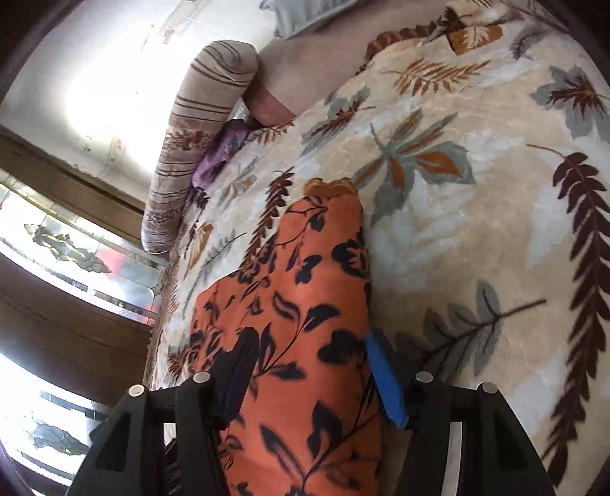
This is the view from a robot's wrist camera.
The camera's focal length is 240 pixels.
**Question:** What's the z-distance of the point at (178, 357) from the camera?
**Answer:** 370 millimetres.

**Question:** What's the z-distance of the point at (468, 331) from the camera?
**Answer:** 111 millimetres.

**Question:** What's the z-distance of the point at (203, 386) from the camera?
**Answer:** 66 millimetres.

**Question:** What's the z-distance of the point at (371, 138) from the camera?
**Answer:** 262 millimetres.

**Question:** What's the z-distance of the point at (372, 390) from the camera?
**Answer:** 108 millimetres.

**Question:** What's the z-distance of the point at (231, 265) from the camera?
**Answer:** 368 millimetres.

